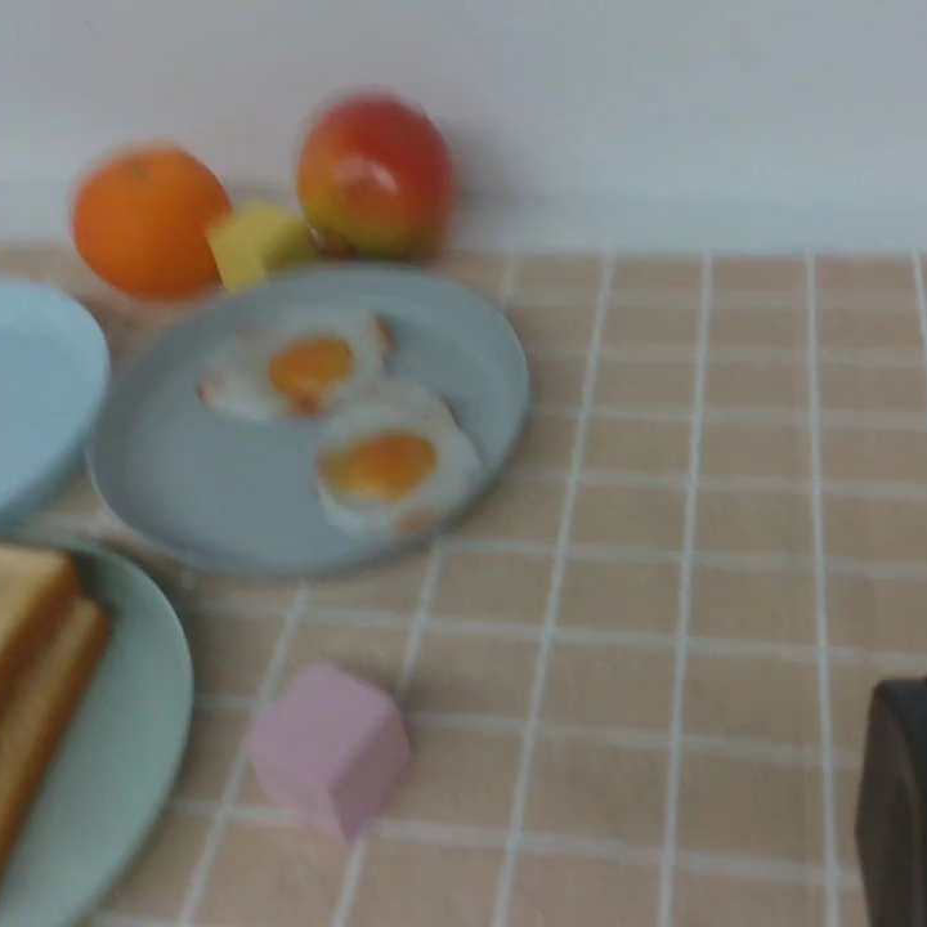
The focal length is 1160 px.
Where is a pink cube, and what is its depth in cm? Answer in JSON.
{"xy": [325, 744], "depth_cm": 35.5}
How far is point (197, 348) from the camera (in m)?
0.538
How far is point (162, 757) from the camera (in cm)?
39.2
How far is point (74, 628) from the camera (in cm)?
41.5
